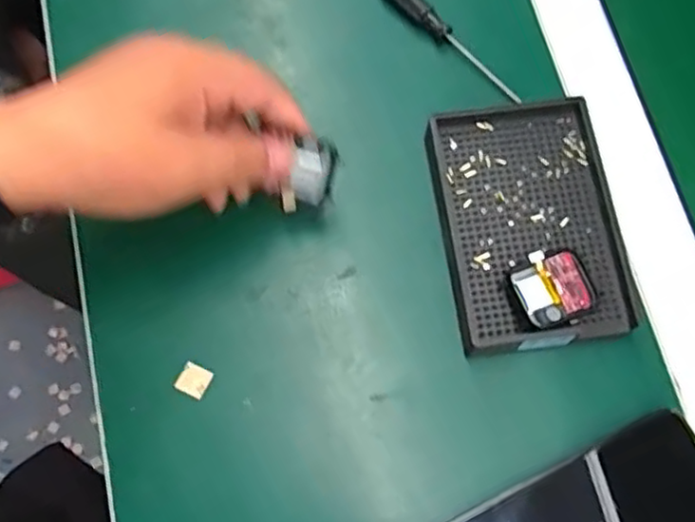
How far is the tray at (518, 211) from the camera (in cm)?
36.3
